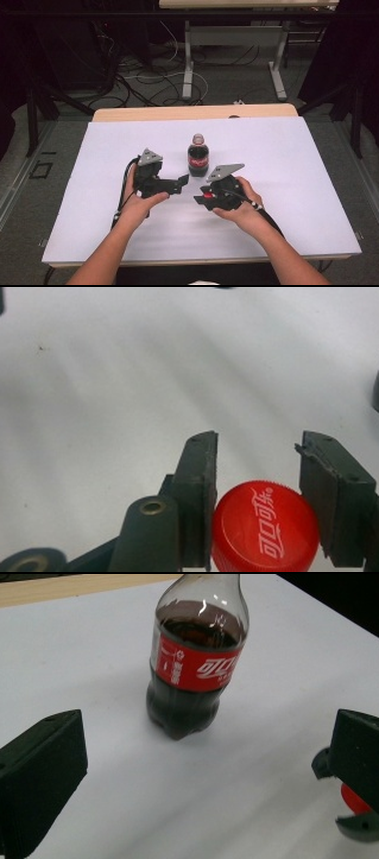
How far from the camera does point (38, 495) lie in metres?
0.190

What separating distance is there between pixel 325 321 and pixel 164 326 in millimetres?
125

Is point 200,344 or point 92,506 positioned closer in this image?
point 92,506

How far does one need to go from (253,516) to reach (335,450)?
0.095ft

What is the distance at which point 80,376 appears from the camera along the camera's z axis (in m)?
0.237

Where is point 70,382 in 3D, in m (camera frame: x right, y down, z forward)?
(-0.083, -0.034, 0.236)

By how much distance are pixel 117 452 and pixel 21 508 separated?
0.060m

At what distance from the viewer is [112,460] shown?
19.5cm

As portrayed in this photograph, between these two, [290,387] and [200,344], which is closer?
[290,387]

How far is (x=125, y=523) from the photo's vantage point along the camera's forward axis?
6.6 centimetres

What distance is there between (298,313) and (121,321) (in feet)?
0.468

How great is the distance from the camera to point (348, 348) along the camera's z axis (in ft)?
0.690

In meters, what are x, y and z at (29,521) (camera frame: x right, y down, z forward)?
(-0.087, 0.051, 0.182)

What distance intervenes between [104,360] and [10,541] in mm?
133

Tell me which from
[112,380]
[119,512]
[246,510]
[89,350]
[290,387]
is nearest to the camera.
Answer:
[246,510]

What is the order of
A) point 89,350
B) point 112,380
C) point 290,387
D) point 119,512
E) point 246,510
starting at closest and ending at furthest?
point 246,510, point 119,512, point 290,387, point 112,380, point 89,350

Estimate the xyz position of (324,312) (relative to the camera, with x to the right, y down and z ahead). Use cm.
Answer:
(10.5, -9.2, 23.3)

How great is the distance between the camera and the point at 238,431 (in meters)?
0.191

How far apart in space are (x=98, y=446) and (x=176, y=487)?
0.138 meters

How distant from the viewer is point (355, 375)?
7.76 inches

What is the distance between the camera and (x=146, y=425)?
0.670 ft

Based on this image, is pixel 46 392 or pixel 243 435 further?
pixel 46 392

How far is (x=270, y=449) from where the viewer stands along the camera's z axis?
18.0 centimetres
